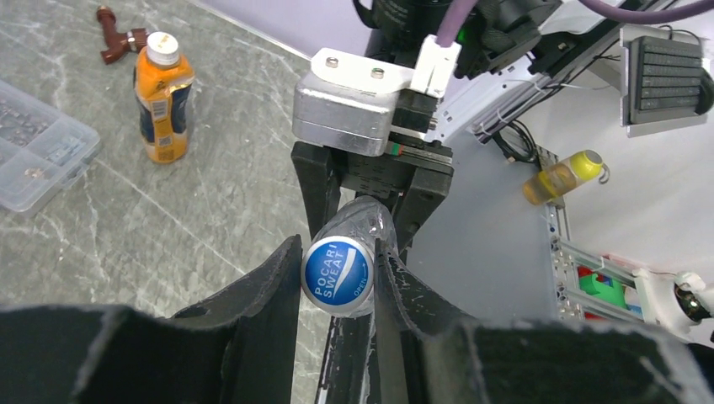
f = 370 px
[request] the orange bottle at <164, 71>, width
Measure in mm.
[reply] About 56 mm.
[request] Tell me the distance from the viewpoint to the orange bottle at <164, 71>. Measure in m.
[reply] 0.400 m or so.
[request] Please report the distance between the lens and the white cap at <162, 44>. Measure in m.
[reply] Estimated at 0.382 m.
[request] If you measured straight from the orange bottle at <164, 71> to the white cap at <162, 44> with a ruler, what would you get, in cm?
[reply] Looks like 3.0 cm.
